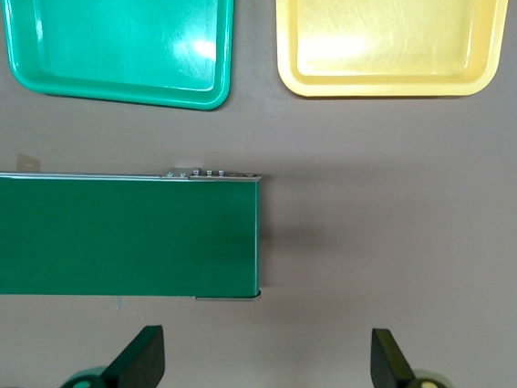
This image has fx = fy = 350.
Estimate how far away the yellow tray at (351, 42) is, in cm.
41.7
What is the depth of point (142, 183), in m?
0.403
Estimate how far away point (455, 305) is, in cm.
54.4
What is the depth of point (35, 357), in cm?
54.6
